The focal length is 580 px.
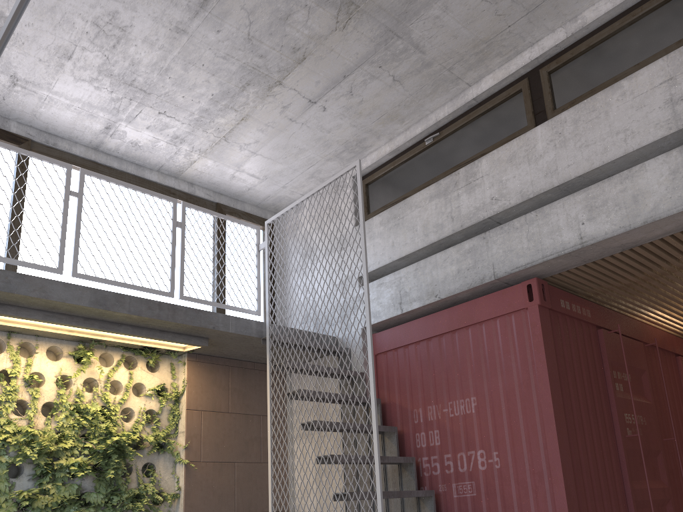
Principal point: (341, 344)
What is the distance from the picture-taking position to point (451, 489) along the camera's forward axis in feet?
16.3

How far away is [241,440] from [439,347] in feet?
7.51

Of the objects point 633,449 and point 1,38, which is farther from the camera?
point 633,449

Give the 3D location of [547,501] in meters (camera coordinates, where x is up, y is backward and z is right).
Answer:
(-1.16, -4.31, 1.52)

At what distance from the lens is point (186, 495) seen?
18.1 feet

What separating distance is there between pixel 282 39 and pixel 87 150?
2.45m

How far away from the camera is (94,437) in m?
5.23

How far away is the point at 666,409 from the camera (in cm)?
596

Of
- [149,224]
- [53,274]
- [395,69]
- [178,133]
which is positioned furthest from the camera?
[149,224]

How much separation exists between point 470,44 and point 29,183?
4.12m

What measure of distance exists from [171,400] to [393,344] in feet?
7.29

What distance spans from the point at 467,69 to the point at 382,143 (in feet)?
4.01

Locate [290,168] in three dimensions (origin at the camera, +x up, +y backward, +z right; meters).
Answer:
(1.93, -6.42, -0.56)

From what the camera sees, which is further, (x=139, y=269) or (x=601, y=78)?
(x=139, y=269)

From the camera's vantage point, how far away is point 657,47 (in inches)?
164

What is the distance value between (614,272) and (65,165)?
4.52 metres

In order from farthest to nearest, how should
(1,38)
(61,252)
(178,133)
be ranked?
(178,133), (61,252), (1,38)

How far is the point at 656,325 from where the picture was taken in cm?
635

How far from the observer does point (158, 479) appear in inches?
219

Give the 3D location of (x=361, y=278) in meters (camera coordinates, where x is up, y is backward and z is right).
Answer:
(0.69, -6.11, 0.21)

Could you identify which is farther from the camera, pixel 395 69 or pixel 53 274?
pixel 53 274

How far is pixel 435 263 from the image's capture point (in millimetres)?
5312

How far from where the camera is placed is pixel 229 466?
5888 mm
